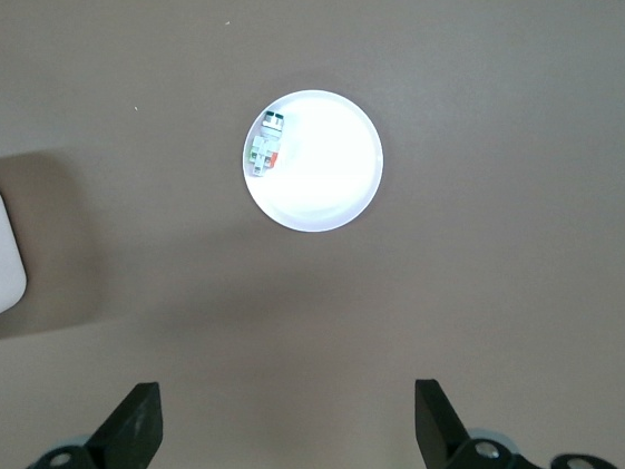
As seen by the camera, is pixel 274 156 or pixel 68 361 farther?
pixel 68 361

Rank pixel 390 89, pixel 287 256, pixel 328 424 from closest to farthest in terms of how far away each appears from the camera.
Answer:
1. pixel 390 89
2. pixel 287 256
3. pixel 328 424

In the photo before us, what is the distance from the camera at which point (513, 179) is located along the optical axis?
57.4 cm

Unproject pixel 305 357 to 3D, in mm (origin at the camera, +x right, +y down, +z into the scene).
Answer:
(-10, 180, 632)

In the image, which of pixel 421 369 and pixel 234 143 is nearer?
pixel 234 143

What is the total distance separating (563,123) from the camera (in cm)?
55.8

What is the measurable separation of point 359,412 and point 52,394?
47.1 cm

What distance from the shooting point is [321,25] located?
0.552 m

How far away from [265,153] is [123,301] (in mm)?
308

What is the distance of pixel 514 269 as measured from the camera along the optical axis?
0.594m

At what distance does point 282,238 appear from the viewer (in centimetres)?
60.4

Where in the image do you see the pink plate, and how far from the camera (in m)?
(325, 175), 0.584 m

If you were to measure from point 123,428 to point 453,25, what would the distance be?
22.89 inches

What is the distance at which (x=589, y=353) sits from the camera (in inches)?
24.01

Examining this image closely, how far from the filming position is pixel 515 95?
0.555 metres

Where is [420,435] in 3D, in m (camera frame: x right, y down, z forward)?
(0.036, 0.066, 0.141)

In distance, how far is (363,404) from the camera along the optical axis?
0.641m

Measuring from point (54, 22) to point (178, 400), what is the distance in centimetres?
55.8
